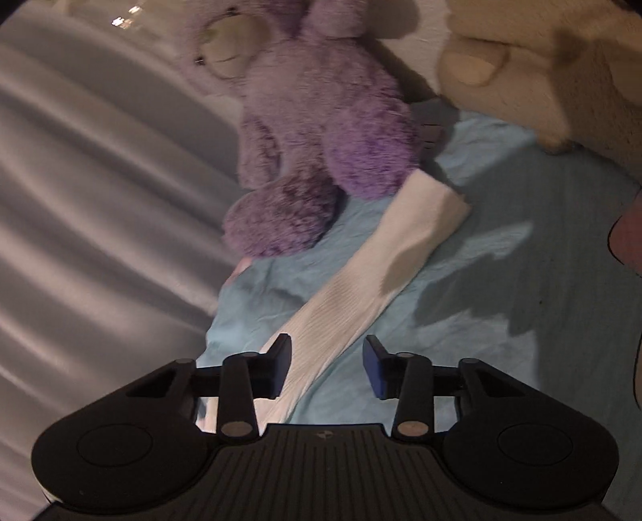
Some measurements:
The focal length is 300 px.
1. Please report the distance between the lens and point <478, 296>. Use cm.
17.3
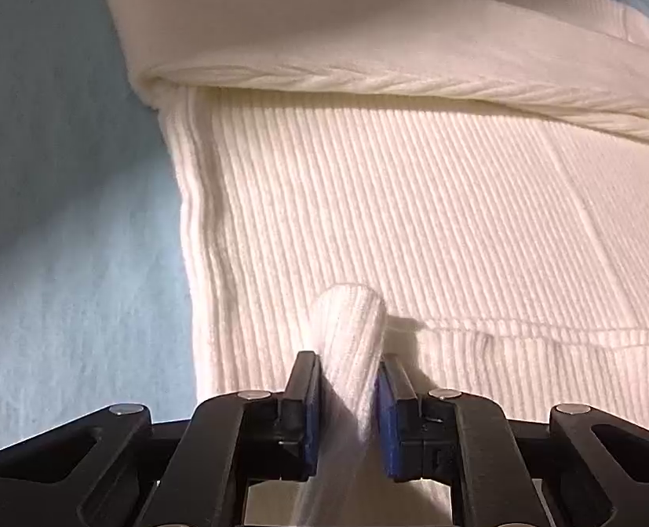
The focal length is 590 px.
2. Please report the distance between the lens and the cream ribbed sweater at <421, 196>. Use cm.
22.0
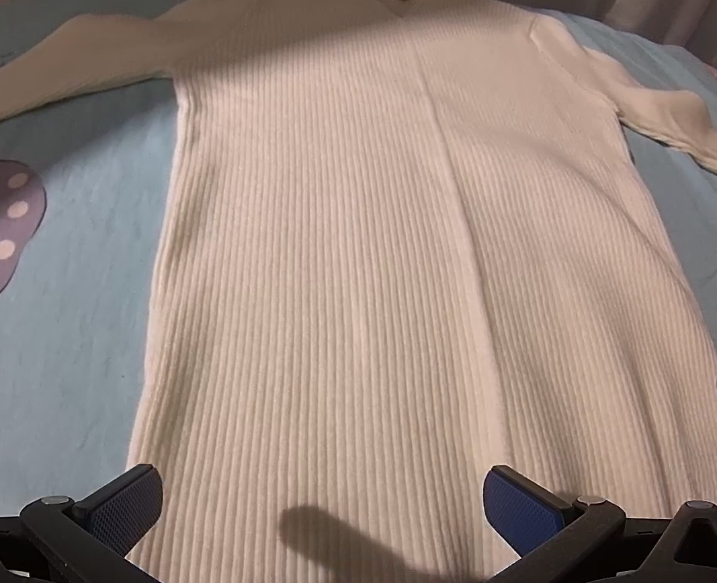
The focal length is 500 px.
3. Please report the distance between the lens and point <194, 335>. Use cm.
19.5
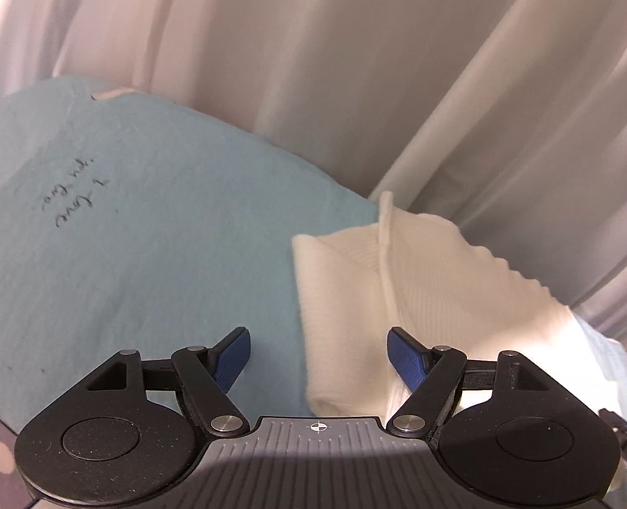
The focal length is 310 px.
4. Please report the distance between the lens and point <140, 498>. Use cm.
3.5
